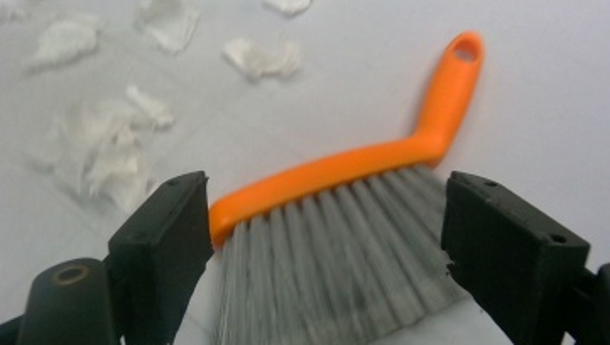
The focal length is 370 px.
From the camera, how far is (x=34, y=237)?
0.160 meters

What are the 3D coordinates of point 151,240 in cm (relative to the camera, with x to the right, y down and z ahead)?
(-2.8, 1.3, 6.6)

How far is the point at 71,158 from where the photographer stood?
18.3cm

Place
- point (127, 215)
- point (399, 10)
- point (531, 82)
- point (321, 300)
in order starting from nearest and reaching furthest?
point (321, 300)
point (127, 215)
point (531, 82)
point (399, 10)

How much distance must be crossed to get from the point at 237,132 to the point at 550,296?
0.161 meters

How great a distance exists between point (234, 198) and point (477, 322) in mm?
114

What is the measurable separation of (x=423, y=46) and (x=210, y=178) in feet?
0.546

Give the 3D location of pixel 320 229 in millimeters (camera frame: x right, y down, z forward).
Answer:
(6, 24, 154)

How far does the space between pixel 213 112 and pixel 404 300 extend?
13.8 centimetres

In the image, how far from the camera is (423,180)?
0.170m

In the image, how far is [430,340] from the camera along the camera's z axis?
148mm

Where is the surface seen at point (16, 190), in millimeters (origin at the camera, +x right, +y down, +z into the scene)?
(-141, 9, 172)

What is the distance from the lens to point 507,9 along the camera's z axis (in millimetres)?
277

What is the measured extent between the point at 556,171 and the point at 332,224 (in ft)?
0.438

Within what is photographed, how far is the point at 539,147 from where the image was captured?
20.8 cm

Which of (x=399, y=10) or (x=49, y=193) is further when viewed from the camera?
(x=399, y=10)

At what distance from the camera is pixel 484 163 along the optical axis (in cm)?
20.0

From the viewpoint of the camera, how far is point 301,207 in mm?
164

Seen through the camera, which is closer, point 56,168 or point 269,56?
point 56,168

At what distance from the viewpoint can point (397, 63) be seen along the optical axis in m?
0.237

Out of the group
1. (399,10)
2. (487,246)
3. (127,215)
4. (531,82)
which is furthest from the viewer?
(399,10)

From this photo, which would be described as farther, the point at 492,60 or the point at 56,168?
the point at 492,60

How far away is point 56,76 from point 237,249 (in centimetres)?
16.2
